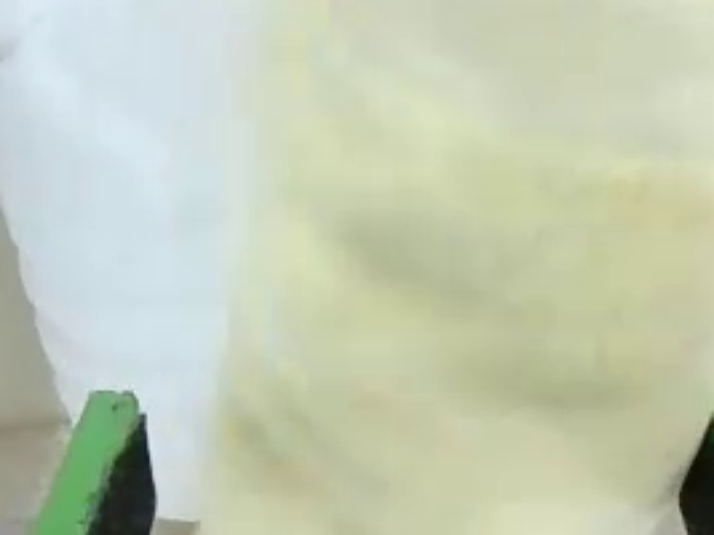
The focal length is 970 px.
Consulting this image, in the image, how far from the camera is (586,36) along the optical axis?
0.09m

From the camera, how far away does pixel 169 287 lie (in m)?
0.17

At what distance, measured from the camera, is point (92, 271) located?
0.17 metres

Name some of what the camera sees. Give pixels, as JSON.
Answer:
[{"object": "yellow towel", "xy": [544, 242]}]

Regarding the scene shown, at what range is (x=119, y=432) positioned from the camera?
5.22 inches

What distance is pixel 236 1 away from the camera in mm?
136

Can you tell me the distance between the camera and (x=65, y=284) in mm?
179

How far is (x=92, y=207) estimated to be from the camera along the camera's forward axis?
0.527ft

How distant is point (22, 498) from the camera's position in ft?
0.93
